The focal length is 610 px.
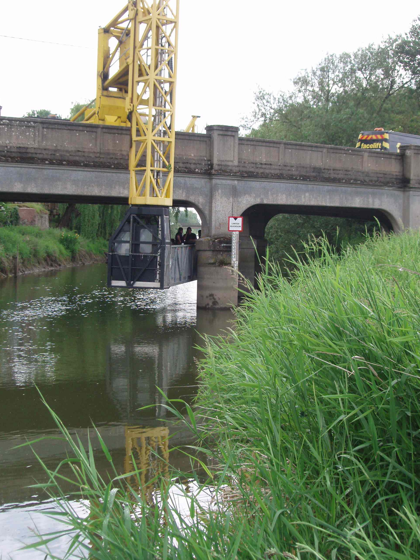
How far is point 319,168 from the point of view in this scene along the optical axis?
1957cm

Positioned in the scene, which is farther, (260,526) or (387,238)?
(387,238)

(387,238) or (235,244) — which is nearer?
(387,238)

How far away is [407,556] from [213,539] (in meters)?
0.86

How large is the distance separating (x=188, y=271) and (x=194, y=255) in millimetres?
1183

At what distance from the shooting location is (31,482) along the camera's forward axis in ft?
18.4

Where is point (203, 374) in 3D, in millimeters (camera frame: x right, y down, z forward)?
(-62, 978, 6352)

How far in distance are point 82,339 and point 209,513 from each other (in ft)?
34.9

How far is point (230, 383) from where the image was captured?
16.6ft

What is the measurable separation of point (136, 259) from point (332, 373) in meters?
13.5

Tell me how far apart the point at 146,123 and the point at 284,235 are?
1404 centimetres

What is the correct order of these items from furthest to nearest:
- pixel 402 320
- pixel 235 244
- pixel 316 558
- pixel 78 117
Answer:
pixel 78 117
pixel 235 244
pixel 402 320
pixel 316 558

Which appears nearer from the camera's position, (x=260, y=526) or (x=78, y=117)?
(x=260, y=526)

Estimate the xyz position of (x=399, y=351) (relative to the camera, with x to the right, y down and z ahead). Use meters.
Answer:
(0.91, 0.34, 2.95)

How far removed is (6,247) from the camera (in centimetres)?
2931

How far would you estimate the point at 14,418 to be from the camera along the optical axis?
763cm

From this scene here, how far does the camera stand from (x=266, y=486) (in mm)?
3409

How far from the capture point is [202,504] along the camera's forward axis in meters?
4.52

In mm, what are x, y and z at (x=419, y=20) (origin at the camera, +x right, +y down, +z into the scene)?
(15011, -18581, 43518)

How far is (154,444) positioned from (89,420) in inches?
52.4

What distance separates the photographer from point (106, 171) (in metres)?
16.8

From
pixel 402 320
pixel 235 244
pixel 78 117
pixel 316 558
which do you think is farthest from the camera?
pixel 78 117

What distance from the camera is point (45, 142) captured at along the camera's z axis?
15957mm
